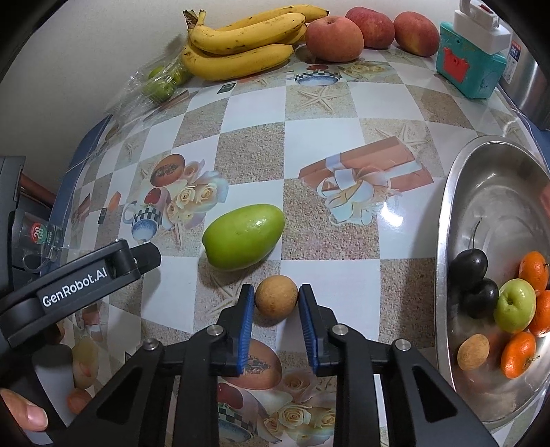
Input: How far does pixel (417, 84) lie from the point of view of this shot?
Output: 14.9 centimetres
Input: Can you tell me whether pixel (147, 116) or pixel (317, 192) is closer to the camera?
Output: pixel (317, 192)
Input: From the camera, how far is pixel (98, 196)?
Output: 24.4 centimetres
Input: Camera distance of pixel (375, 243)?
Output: 12.7 centimetres
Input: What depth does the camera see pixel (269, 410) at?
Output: 11.2 centimetres
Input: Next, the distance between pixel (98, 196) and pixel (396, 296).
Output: 39.1 centimetres
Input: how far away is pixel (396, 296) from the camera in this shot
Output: 11.5 centimetres
